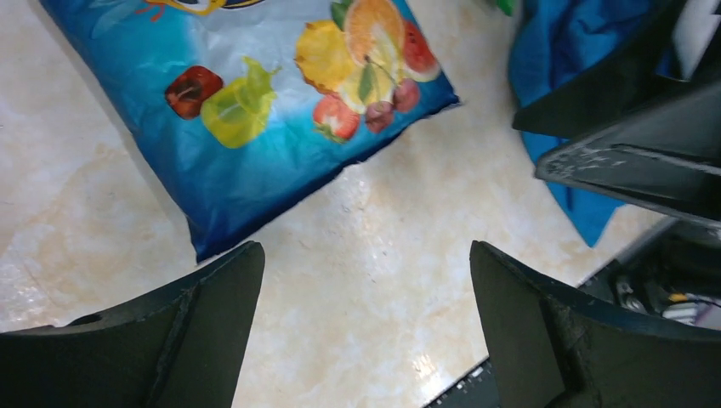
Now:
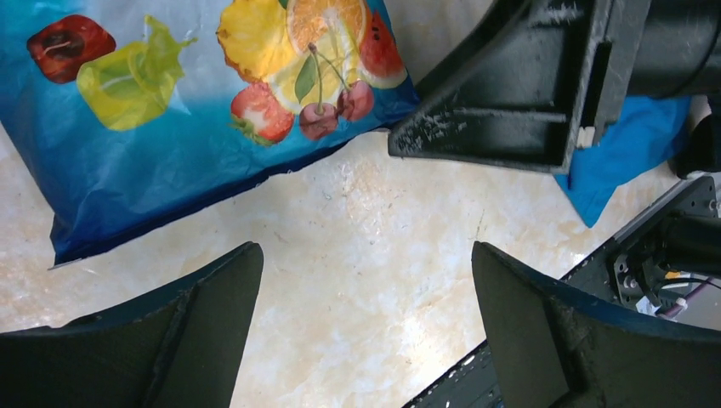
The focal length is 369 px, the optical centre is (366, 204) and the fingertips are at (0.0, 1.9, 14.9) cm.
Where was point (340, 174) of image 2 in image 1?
[358, 189]
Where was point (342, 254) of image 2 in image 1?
[358, 262]
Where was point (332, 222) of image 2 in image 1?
[350, 232]
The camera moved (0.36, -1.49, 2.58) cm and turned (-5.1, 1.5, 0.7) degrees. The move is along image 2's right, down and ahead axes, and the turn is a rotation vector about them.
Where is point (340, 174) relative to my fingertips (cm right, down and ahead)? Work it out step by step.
Same point in image 1: (358, 189)
Lens distortion: small
Without the rotation = (358, 189) rotated by (5.1, -1.5, -0.7) degrees = (348, 156)
Parallax in y = 156 - 174 = -18 px
Pixels from centre = 156 - 204 = -48 px
Depth = (focal length * move down - pixels from centre * move ahead) / parallax = (369 * (-1.49) - (-48) * 2.58) / (-18) = (-549.81 - (-123.84)) / (-18) = -425.97 / (-18) = 23.7 cm
Right of the camera = (x - centre x) * depth / focal length = (340 - 366) * 23.7 / 369 = -1.7 cm
Down from the camera = (y - centre y) * depth / focal length = (174 - 204) * 23.7 / 369 = -1.9 cm
Offset = (right, down, depth) - fingertips = (-1.7, -1.9, 23.7) - (0.0, 1.9, 14.9) = (-1.7, -3.8, 8.8) cm
Is that point where the fingertips would close? no
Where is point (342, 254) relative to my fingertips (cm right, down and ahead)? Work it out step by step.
Same point in image 1: (358, 262)
Lens distortion: small
Without the rotation = (358, 262) rotated by (5.1, -1.5, -0.7) degrees = (349, 229)
Parallax in y = 229 - 254 = -25 px
Pixels from centre = 229 - 204 = 25 px
Depth = (focal length * move down - pixels from centre * move ahead) / parallax = (369 * (-1.49) - 25 * 2.58) / (-25) = (-549.81 - 64.5) / (-25) = -614.31 / (-25) = 24.6 cm
Right of the camera = (x - centre x) * depth / focal length = (342 - 366) * 24.6 / 369 = -1.6 cm
Down from the camera = (y - centre y) * depth / focal length = (254 - 204) * 24.6 / 369 = 3.3 cm
Offset = (right, down, depth) - fingertips = (-1.6, 3.3, 24.6) - (0.0, 1.9, 14.9) = (-1.6, 1.4, 9.7) cm
Is that point where the fingertips would close? no
